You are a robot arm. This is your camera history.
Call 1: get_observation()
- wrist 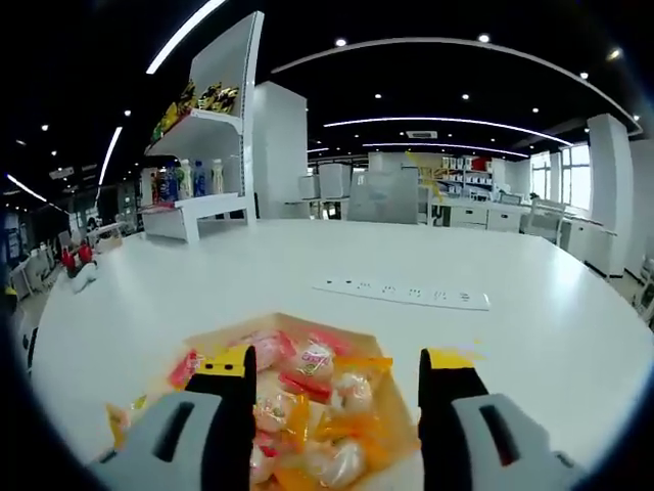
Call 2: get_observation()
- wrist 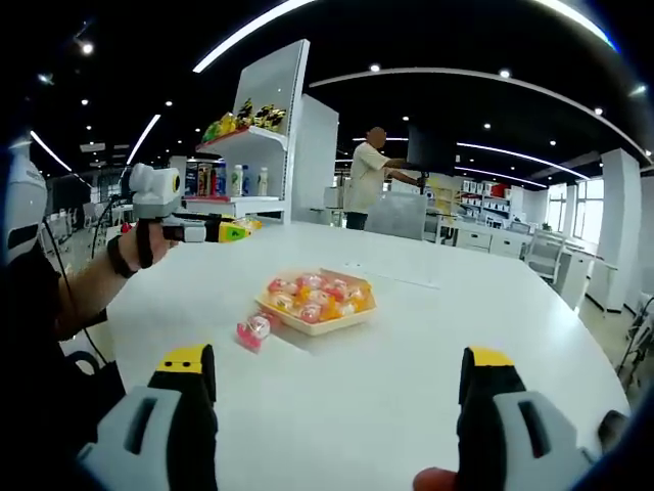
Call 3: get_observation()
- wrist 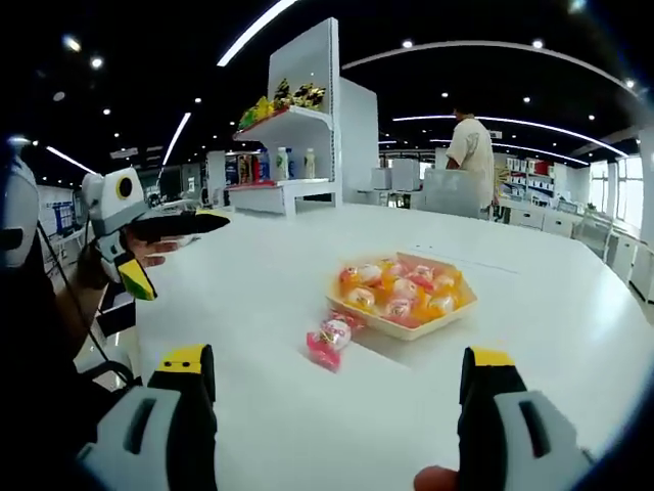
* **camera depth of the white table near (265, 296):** 32.5 centimetres
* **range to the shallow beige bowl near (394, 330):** 20.6 centimetres
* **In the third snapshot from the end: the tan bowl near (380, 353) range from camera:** 16.2 centimetres
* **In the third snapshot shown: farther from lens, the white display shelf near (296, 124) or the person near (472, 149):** the person
